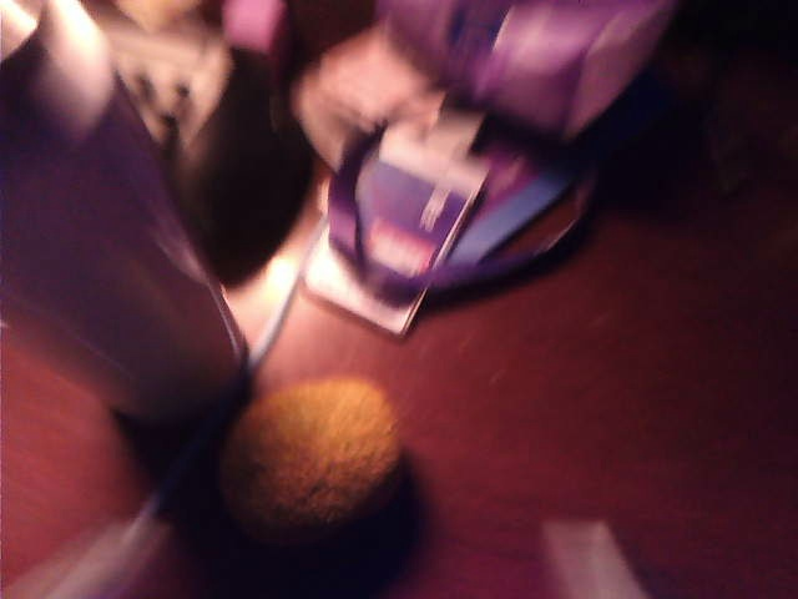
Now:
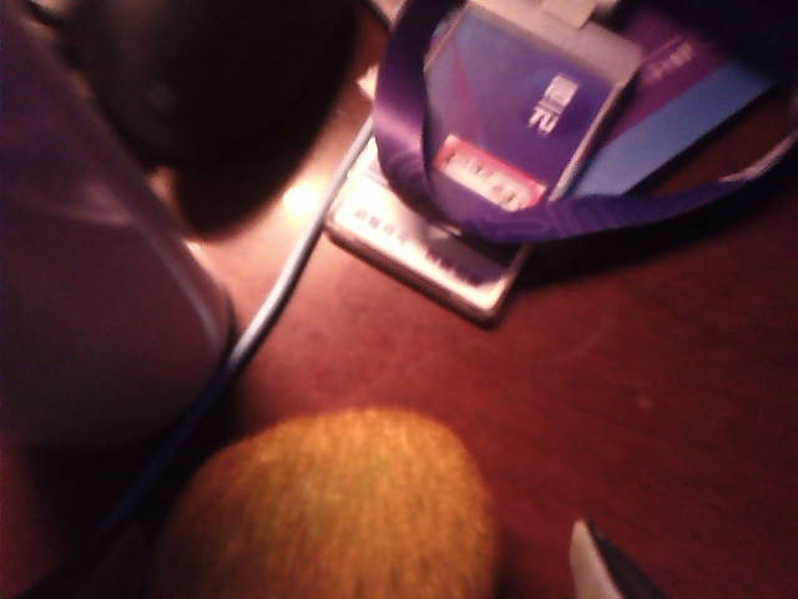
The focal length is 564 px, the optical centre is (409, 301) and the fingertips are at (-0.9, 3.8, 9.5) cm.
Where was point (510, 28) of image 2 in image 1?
[406, 167]
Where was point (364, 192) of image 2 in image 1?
[323, 267]
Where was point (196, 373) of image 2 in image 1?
[228, 373]
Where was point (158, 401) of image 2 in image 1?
[210, 386]
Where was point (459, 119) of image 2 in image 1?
[378, 222]
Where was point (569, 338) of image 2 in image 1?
[449, 346]
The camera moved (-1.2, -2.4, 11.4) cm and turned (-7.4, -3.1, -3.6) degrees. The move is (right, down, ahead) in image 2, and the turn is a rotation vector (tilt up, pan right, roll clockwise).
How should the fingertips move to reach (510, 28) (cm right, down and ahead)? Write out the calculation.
Same point in image 1: (406, 167)
Lens distortion: small
With the camera's turn undone = (406, 167) rotated by (7.4, 3.1, 3.6) degrees = (448, 88)
Disparity in x = 448 - 510 = -62 px
Pixels from centre = 448 - 409 = 39 px
Depth = (focal length * move right - pixels from centre * move ahead) / disparity = (564 * (-1.2) - 39 * 11.4) / (-62) = (-676.8 - 444.6) / (-62) = -1121.4 / (-62) = 18.1 cm
Right of the camera = (x - centre x) * depth / focal length = (510 - 409) * 18.1 / 564 = 3.2 cm
Down from the camera = (y - centre y) * depth / focal length = (28 - 301) * 18.1 / 564 = -8.8 cm
Offset = (right, down, depth) - fingertips = (3.2, -8.8, 18.1) - (-0.9, 3.8, 9.5) = (4.1, -12.6, 8.6) cm
Would the fingertips close on that exact spot? no
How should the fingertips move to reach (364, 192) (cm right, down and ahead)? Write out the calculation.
Same point in image 1: (323, 267)
Lens distortion: small
With the camera's turn undone = (323, 267) rotated by (7.4, 3.1, 3.6) degrees = (357, 189)
Disparity in x = 357 - 364 = -7 px, too small to triangulate
Estimated depth ≈ 17.3 cm
Right of the camera = (x - centre x) * depth / focal length = (364 - 409) * 17.3 / 564 = -1.4 cm
Down from the camera = (y - centre y) * depth / focal length = (192 - 301) * 17.3 / 564 = -3.3 cm
Offset = (right, down, depth) - fingertips = (-1.4, -3.3, 17.3) - (-0.9, 3.8, 9.5) = (-0.5, -7.1, 7.8) cm
Would the fingertips close on that exact spot? no
